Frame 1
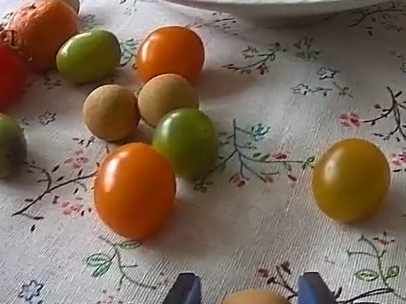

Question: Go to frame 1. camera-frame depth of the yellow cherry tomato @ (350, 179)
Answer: The yellow cherry tomato @ (350, 179) sits 0.186 metres from the camera.

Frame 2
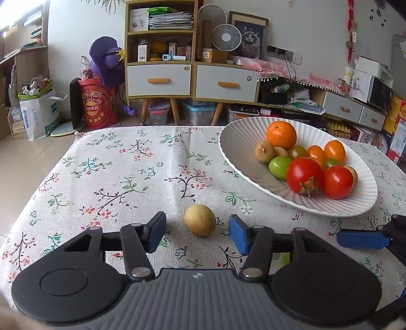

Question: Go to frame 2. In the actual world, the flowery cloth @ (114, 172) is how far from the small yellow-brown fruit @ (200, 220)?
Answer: The 3D distance between the flowery cloth @ (114, 172) and the small yellow-brown fruit @ (200, 220) comes to 0.130 metres.

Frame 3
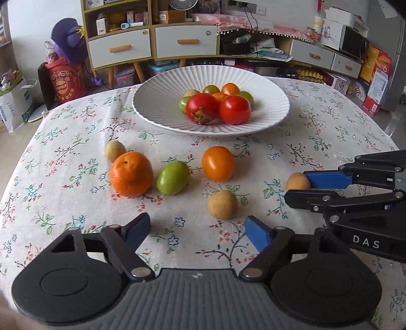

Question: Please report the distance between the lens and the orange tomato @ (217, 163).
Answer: The camera's distance to the orange tomato @ (217, 163) comes out to 0.173 metres.

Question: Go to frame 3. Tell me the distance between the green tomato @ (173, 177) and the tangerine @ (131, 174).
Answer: A string stretched from the green tomato @ (173, 177) to the tangerine @ (131, 174) would measure 0.037 metres.

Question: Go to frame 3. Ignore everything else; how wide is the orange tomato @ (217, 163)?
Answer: The breadth of the orange tomato @ (217, 163) is about 0.032 metres.

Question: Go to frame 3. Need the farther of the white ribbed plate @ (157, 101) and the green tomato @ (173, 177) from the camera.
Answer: Comparing how far the white ribbed plate @ (157, 101) and the green tomato @ (173, 177) are from the camera, the farther is the white ribbed plate.

